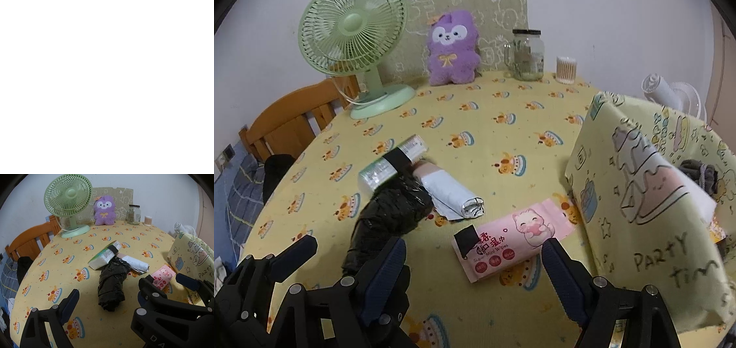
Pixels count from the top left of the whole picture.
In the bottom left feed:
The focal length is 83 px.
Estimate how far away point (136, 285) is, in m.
0.15
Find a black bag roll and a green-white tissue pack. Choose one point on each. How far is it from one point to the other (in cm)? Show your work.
Black bag roll: at (112, 282), depth ≈ 12.5 cm
Green-white tissue pack: at (105, 257), depth ≈ 15.3 cm
Difference in the image plane ≈ 4.4 cm
Depth difference = 15.3 − 12.5 = 2.8 cm
Straight-line distance = √(difference in the image plane² + depth difference²) = √(4.4² + 2.8²) = 5.2 cm
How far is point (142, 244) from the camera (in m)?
0.28
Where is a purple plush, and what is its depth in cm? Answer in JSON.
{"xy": [104, 211], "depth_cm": 41.5}
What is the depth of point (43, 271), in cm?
19.3
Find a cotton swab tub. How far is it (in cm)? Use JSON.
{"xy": [147, 221], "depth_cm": 46.1}
